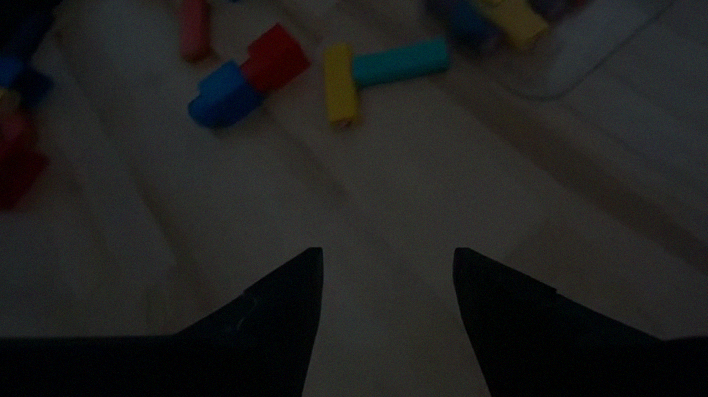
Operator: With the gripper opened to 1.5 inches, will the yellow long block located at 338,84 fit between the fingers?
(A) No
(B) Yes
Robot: (B)
